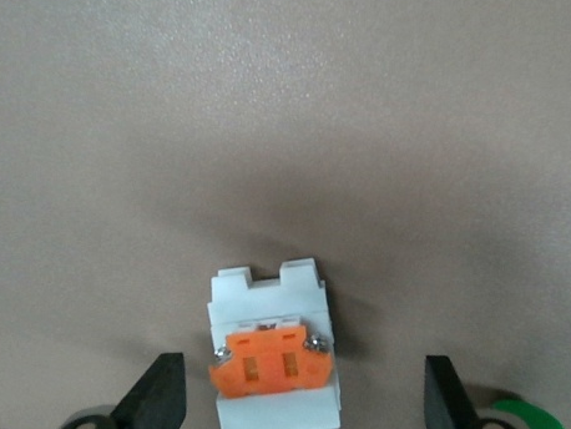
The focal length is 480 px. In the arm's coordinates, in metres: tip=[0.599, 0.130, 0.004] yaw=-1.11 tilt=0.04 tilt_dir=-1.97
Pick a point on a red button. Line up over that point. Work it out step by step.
Red button: pixel (274, 382)
Going straight down, the gripper lands at: (304, 388)
Gap right in the picture ≈ -0.008 m
Gap up in the picture ≈ 0.011 m
Picture right, in the arm's axes = (cos(yaw), sin(yaw)) = (cos(-1.11), sin(-1.11)) = (0.445, -0.896)
Picture up, in the arm's axes = (-sin(yaw), cos(yaw)) = (0.896, 0.445)
Move = gap right × picture right + gap up × picture up = -0.008 × (0.445, -0.896) + 0.011 × (0.896, 0.445) = (0.006, 0.012) m
New position = tip + move = (0.599, 0.130) + (0.006, 0.012) = (0.605, 0.142) m
Distance to move = √(0.006² + 0.012²) = 0.013 m
Lined up already (within 0.02 m)? 0.013 < 0.02, so yes
